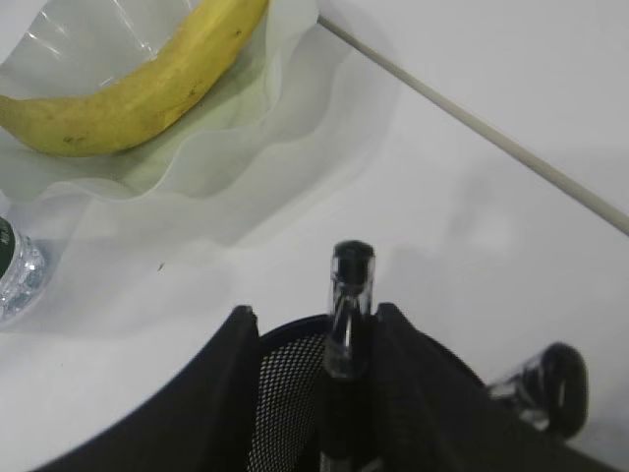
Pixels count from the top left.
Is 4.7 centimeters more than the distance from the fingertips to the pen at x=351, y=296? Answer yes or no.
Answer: Yes
